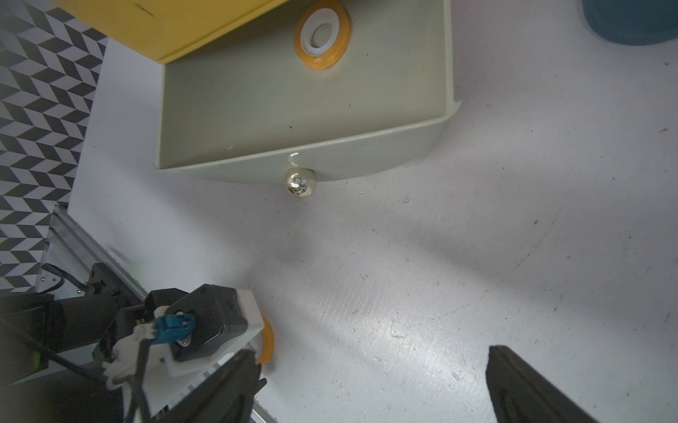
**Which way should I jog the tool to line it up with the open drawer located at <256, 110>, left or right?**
Left.

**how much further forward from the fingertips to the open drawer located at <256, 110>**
0.197 m.

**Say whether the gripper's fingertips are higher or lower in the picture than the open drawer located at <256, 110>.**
Lower.

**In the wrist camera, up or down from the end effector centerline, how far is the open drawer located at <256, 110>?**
Up by 0.074 m.

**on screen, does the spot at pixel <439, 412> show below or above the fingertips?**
Below.

